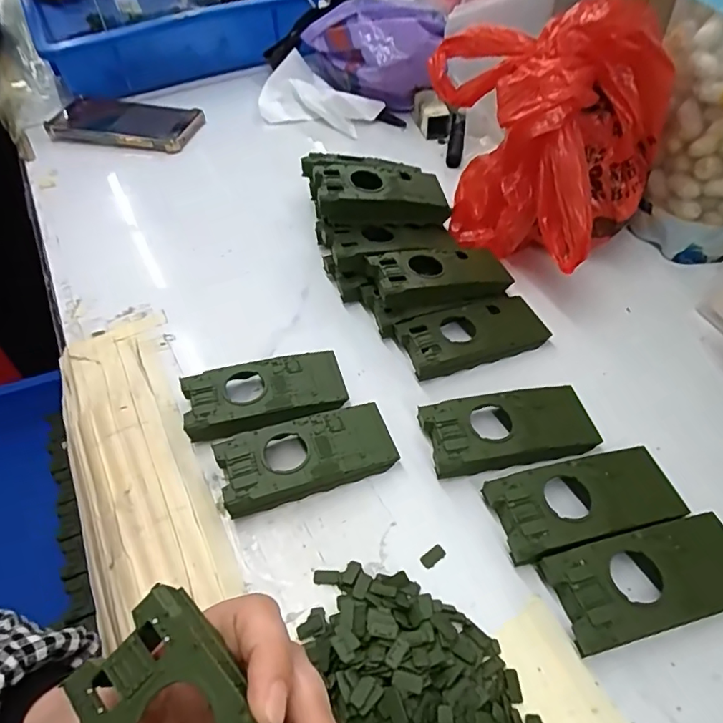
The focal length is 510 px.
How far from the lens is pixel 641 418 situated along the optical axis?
33.3cm

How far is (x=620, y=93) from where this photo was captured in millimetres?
355

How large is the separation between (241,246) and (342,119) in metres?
0.231

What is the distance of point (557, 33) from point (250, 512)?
0.354m

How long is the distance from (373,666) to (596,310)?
0.304 m

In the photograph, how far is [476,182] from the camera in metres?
0.443

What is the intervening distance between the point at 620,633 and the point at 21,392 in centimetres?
68.9

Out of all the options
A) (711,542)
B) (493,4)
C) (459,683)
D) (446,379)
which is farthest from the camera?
(493,4)

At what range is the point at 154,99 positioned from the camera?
673 millimetres

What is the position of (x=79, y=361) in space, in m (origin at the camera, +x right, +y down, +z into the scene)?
(-0.211, 0.001, 0.384)

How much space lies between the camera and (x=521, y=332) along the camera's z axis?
37.1 cm

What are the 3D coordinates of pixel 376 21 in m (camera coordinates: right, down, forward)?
(0.016, -0.358, 0.559)

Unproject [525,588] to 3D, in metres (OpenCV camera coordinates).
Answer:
(0.087, 0.120, 0.269)

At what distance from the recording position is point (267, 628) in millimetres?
173

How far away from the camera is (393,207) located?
0.415 m

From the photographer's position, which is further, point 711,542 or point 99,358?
point 99,358

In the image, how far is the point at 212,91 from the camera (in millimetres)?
678

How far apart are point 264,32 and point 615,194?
1.777 ft

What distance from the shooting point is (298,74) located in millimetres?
654

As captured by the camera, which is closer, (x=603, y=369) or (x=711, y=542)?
(x=711, y=542)

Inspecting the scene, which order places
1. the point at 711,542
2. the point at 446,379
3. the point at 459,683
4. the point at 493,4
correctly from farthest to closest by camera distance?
the point at 493,4 → the point at 446,379 → the point at 711,542 → the point at 459,683

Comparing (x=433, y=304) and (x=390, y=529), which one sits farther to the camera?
(x=433, y=304)

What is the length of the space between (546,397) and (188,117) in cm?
51.4
